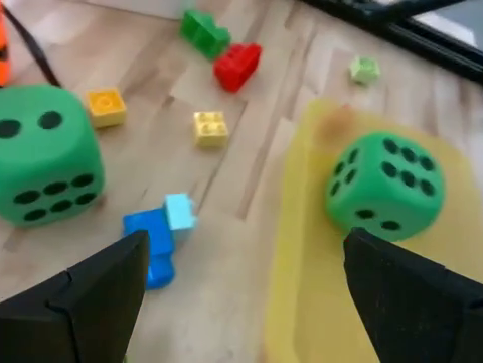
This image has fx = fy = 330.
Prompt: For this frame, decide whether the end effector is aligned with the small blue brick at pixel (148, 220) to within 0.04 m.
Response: No

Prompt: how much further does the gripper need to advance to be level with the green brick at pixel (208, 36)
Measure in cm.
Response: 34.9

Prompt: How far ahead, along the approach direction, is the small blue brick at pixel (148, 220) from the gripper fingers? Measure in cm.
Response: 13.9

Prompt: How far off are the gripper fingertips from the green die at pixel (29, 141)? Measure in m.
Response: 0.177

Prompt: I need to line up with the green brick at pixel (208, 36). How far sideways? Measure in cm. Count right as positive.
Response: -1.9

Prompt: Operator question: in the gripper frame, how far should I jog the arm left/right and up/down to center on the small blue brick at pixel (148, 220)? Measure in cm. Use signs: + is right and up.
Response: (-6.4, -6.0)

